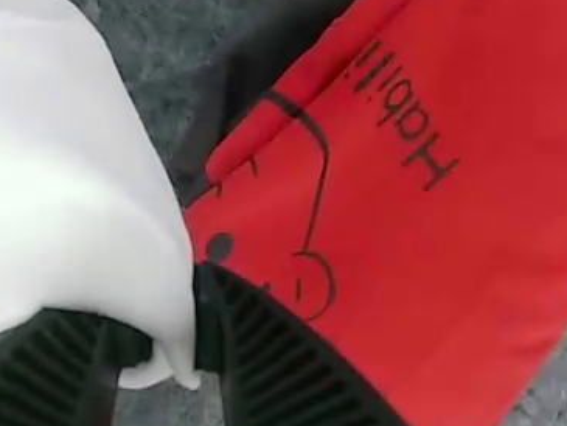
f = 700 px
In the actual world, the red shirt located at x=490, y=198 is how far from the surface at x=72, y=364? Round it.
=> Roughly 20 centimetres
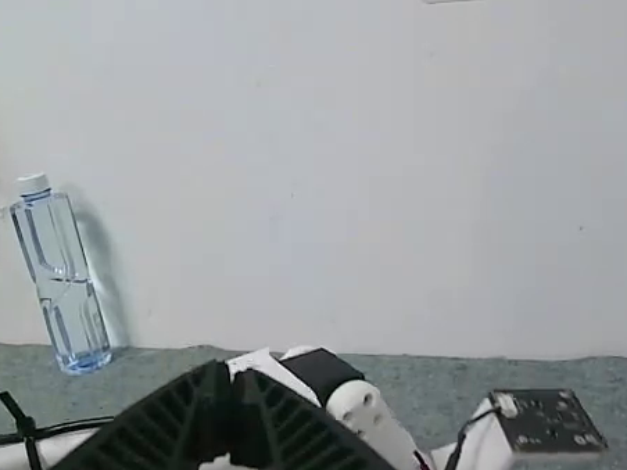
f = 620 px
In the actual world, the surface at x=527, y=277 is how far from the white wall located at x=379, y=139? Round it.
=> Roughly 19 centimetres
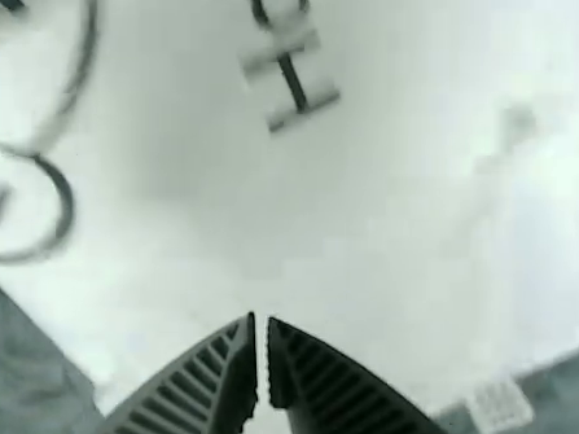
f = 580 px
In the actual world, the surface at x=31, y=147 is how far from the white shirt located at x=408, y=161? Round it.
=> Roughly 11 centimetres
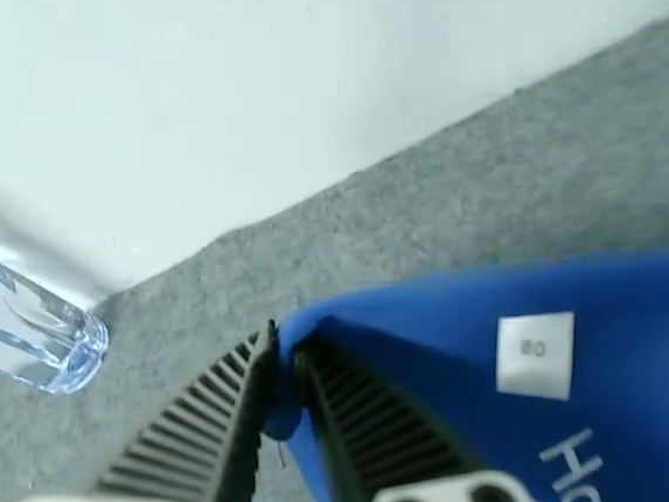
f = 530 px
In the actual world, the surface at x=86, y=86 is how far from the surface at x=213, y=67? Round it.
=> Roughly 7 centimetres
